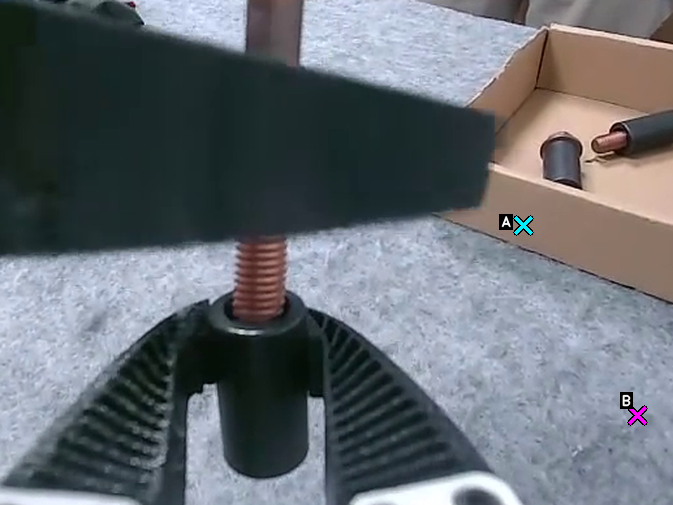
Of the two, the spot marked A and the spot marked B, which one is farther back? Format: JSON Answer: {"result": "spot marked A"}
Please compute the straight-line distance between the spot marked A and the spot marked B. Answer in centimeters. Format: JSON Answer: {"result_cm": 9.3}
